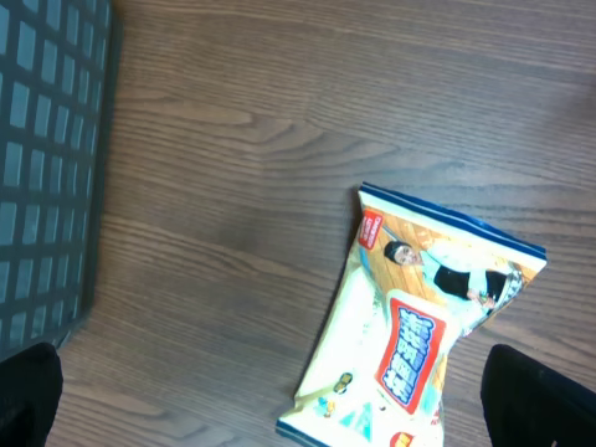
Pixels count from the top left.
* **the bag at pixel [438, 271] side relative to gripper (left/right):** right
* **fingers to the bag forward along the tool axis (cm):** 18
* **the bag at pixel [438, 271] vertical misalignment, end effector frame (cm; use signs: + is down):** 9
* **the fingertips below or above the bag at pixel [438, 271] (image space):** below
